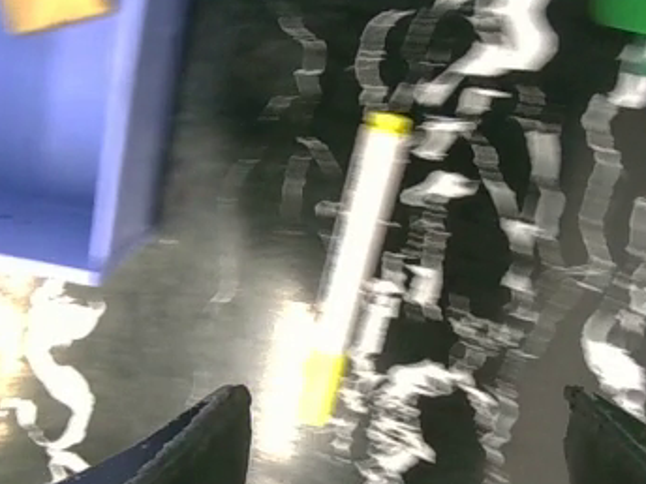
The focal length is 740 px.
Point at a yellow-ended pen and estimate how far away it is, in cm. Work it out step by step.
Location: (380, 151)
Endpoints: (307, 422), (391, 114)
Size in pixels = √((391 − 307)² + (422 − 114)²) = 319 px
Real size ≈ 12.5 cm
Depth = focal length × real size ÷ size in pixels = 740 × 12.5 ÷ 319 = 29.0 cm
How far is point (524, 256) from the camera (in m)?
0.287
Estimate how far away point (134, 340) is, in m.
0.286
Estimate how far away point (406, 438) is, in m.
0.305
